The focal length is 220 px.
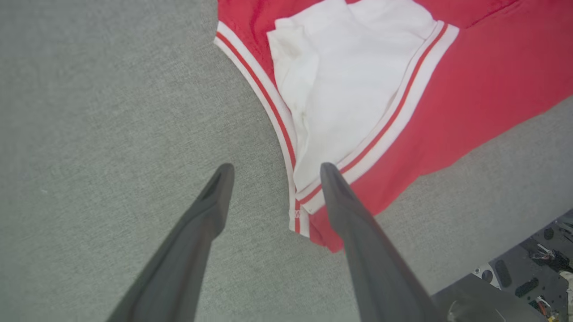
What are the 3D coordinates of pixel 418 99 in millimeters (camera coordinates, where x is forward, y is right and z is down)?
(165, 101, -42)

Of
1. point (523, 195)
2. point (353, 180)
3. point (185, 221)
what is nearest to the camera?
point (185, 221)

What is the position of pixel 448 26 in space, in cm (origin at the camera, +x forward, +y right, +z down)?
(17.0, 13.1, -10.3)

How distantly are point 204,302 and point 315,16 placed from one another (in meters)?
0.240

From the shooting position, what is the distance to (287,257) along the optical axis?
6.78 inches

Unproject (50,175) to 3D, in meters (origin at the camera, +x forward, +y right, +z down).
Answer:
(0.165, -0.189, 0.018)

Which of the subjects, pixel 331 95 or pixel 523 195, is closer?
pixel 331 95

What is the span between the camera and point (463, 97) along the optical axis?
17.3cm

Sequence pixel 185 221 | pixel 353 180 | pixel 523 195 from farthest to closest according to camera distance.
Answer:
pixel 523 195 → pixel 353 180 → pixel 185 221

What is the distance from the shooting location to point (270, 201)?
0.169 meters

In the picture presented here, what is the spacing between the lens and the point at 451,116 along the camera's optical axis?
0.172 metres

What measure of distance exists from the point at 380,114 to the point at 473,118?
3.28 inches

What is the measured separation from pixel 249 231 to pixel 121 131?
12.6 cm

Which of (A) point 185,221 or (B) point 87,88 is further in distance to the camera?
(B) point 87,88

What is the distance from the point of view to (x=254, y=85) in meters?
0.166

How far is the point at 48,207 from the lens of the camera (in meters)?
0.165

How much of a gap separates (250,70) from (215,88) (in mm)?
30

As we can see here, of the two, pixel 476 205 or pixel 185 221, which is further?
pixel 476 205

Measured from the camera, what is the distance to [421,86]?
6.50 inches

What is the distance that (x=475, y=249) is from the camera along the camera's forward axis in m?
0.187

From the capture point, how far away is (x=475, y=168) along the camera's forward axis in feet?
0.594

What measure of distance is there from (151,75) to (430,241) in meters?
0.266

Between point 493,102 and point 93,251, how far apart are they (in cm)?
34.7
